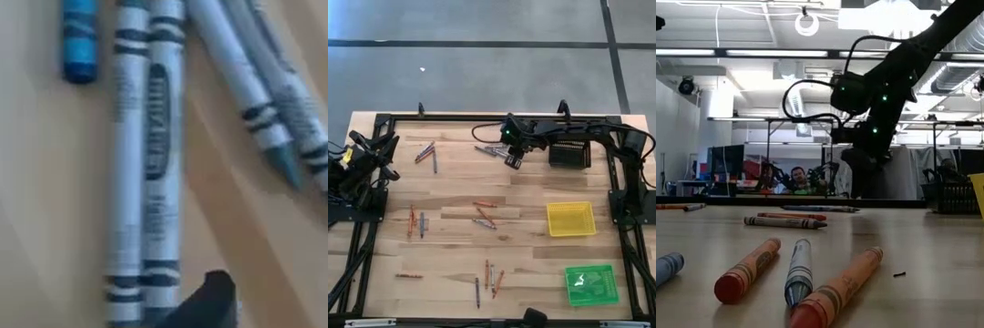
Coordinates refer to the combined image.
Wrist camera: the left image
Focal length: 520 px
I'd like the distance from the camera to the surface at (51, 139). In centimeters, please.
13.7
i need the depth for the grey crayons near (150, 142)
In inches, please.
5.2
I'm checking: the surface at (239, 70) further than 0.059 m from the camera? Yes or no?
Yes.
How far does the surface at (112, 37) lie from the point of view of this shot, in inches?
5.6
